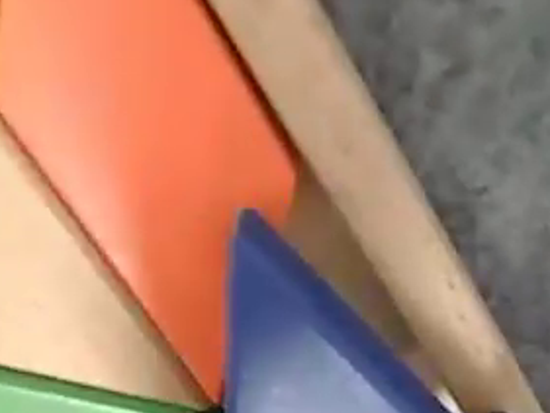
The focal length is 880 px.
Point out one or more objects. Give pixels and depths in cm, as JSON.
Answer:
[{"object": "wooden tray", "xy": [361, 165], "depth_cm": 10.2}]

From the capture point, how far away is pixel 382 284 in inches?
4.58

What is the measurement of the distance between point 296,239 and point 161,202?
0.02m

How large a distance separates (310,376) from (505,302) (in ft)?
0.11

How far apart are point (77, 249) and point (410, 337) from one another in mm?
45

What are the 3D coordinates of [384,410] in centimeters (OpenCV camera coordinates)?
(1.3, 2.5, 10.5)

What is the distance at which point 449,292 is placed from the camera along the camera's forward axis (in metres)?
0.11

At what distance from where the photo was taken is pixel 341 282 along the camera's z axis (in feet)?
0.38

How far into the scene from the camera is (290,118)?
101 mm

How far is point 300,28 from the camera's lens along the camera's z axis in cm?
9.7

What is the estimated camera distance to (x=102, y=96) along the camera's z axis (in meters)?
0.10

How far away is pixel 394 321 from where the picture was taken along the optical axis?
0.389 feet

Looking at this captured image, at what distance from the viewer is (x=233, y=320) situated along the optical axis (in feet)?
0.34

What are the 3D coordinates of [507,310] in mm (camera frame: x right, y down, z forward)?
(32, 14, 120)

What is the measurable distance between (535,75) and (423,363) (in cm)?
4.2
